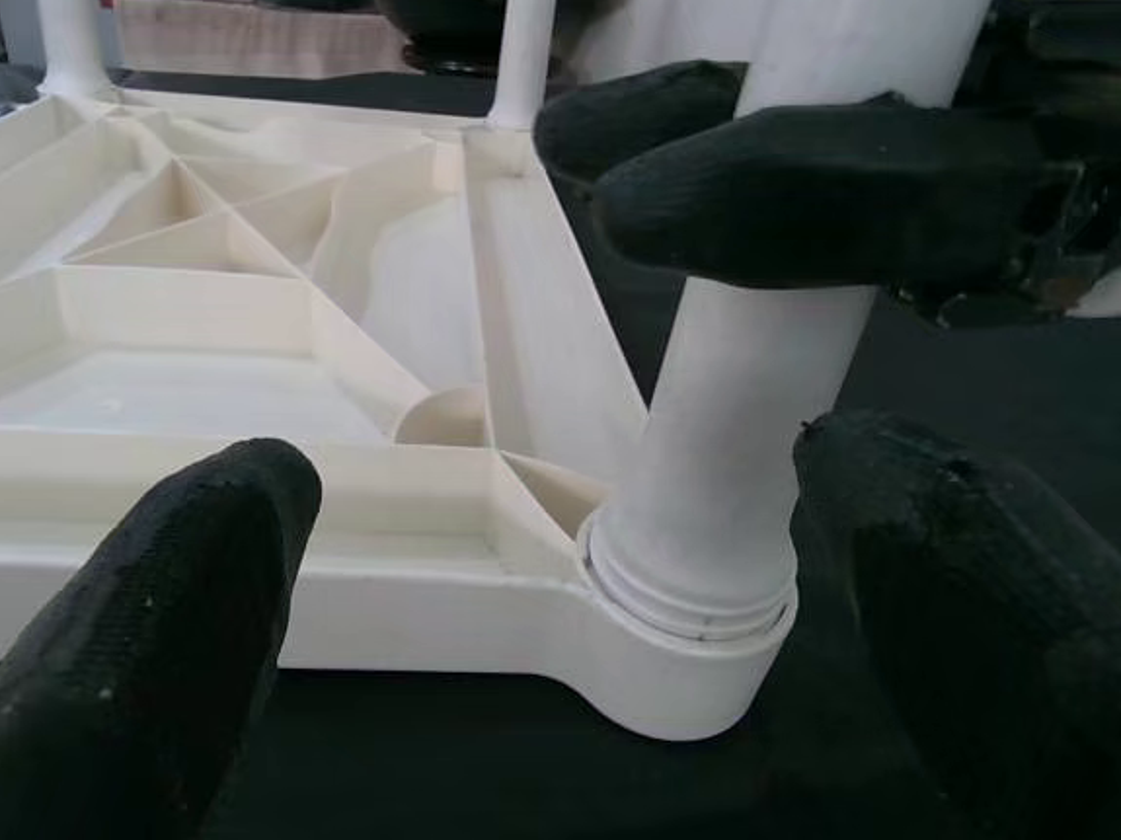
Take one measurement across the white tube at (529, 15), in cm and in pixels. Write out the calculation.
Physical size ≈ 3.6 cm
Opposite edges: (506, 12), (552, 19)
Size in the image = sqrt((552 - 506)^2 + (19 - 12)^2) = 47 px
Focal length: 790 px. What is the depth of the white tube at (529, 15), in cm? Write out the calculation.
Distance from the camera = focal length * physical size / size in the image = 790 * 3.6 / 47 = 60.5 cm
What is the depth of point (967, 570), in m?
0.069
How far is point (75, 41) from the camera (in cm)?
53.2
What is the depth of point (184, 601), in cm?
6.7
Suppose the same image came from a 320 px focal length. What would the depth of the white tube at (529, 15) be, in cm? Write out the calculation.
Distance from the camera = focal length * physical size / size in the image = 320 * 3.6 / 47 = 24.5 cm
